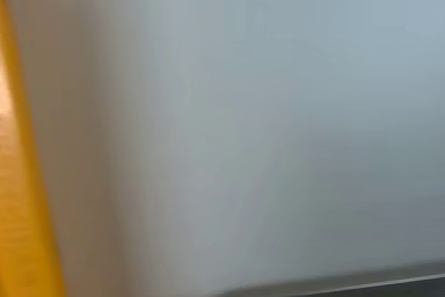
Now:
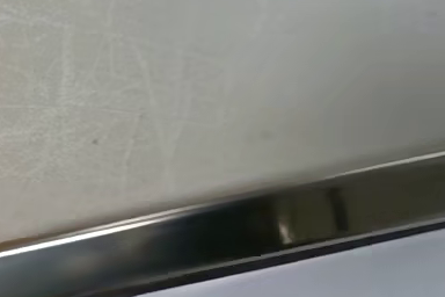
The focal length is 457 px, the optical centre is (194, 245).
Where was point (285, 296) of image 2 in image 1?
out of view
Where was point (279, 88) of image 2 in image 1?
[353, 233]
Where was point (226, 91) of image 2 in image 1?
[327, 232]
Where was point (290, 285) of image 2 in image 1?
out of view
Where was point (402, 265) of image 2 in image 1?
out of view
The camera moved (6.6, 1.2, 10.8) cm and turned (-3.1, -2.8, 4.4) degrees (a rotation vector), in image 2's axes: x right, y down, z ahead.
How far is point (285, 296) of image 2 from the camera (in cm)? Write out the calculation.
Match in image 1: out of view, so can't triangulate
Estimated depth ≈ 11.7 cm
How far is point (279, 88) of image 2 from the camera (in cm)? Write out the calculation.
Match in image 1: (353, 233)
Lens distortion: small
Without the rotation = (353, 233) rotated by (3.1, 2.8, -4.4) degrees = (377, 194)
Parallax in y = 194 - 88 = 106 px
Pixels from centre = 194 - 245 = -51 px
Depth = (focal length · move down - pixels from centre · move ahead) / parallax = (457 · 1.2 - (-51) · 10.8) / 106 = (548.4 - (-550.8)) / 106 = 1099.2 / 106 = 10.4 cm
